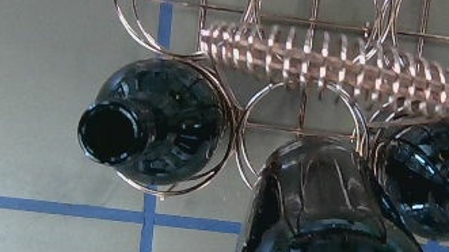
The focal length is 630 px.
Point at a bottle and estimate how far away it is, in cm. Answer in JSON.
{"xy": [152, 126], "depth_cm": 27.5}
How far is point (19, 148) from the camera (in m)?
0.508
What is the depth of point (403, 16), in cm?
49.8
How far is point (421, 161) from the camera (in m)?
0.350
